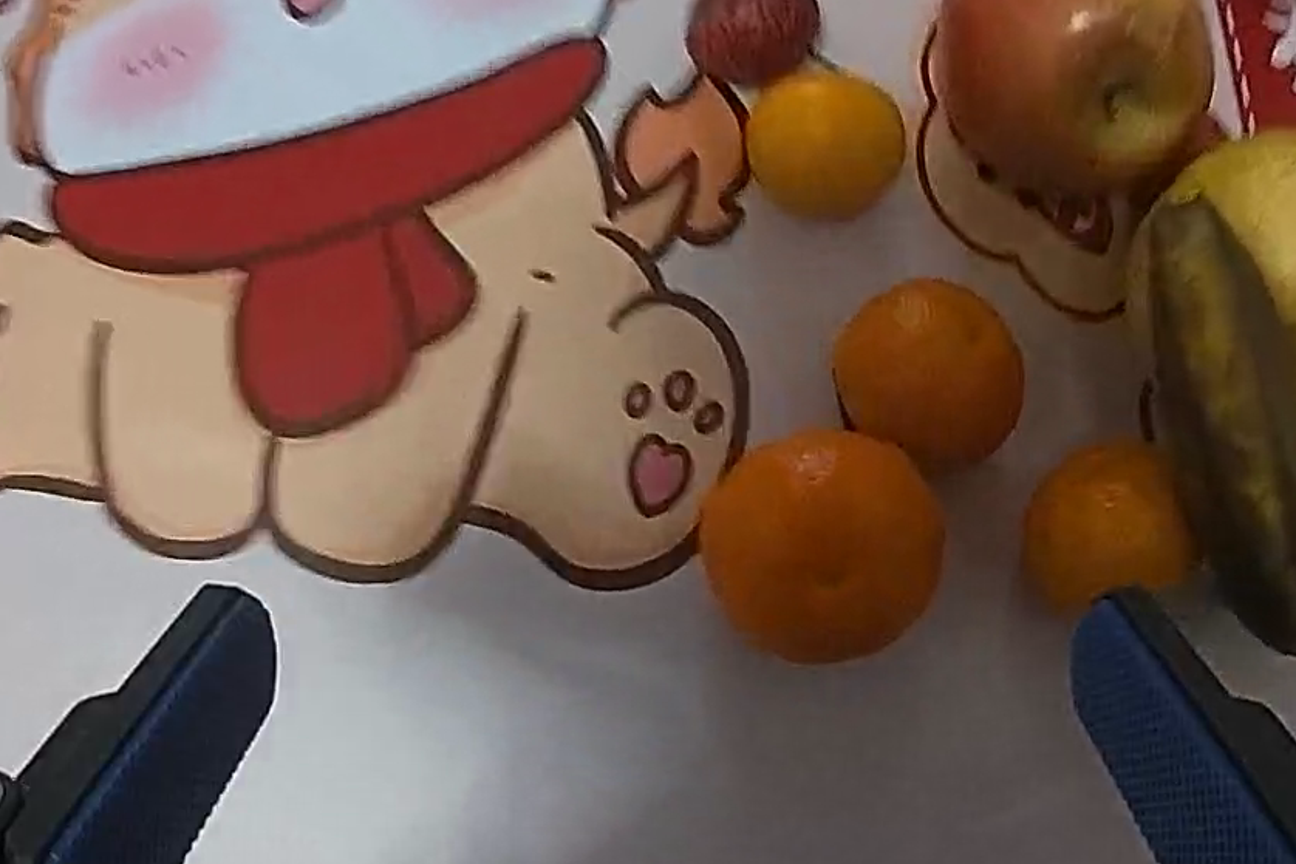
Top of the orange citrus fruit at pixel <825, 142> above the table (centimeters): 3
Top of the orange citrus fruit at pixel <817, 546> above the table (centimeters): 4
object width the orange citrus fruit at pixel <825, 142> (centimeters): 3
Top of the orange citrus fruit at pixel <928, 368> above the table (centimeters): 3
